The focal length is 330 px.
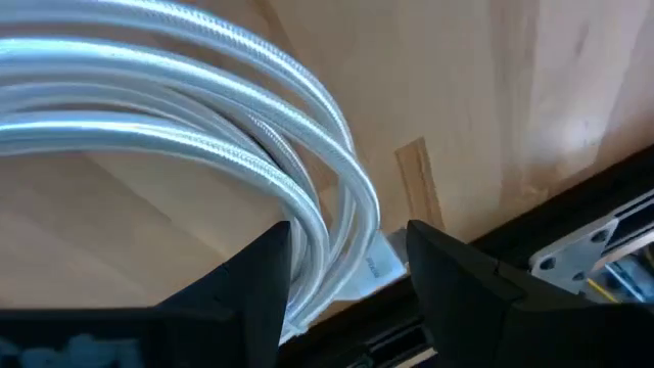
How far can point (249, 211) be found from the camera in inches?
4.52

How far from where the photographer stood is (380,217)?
0.140m

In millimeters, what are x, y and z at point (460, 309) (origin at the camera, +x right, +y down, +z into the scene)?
(31, 29, 76)

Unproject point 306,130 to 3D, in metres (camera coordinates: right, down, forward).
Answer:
(-0.005, -0.014, 0.088)

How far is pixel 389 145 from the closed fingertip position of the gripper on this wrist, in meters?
0.034

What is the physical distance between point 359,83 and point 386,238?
0.079 metres

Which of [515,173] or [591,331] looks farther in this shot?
[515,173]

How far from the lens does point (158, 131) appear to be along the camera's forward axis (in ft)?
0.253

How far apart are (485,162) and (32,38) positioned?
0.144 m

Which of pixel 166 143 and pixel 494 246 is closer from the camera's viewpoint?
pixel 166 143

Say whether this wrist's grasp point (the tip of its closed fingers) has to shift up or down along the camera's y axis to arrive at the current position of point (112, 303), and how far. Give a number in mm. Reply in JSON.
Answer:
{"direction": "down", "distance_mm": 26}

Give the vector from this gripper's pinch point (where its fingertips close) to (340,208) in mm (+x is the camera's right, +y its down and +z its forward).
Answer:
(-5, -10, 7)

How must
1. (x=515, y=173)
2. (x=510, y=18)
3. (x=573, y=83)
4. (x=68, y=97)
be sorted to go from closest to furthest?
(x=68, y=97)
(x=510, y=18)
(x=573, y=83)
(x=515, y=173)

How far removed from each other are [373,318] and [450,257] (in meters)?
0.123

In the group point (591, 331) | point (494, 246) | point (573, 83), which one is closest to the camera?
point (591, 331)

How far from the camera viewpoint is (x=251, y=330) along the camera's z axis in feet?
0.206

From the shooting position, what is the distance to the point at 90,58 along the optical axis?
0.066 metres

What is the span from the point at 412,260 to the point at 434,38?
0.214 ft

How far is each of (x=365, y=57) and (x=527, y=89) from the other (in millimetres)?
66

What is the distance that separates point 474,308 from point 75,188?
0.105 meters

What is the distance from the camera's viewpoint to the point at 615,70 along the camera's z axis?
12.3 cm

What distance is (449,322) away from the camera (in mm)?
82

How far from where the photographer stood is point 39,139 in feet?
0.233

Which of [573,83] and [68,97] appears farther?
[573,83]

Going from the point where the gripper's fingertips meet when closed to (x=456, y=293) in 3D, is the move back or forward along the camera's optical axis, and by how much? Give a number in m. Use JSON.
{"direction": "back", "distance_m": 0.031}

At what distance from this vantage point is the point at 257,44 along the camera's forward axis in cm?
7.6

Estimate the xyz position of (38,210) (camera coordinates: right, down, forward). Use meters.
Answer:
(-0.079, 0.007, 0.091)
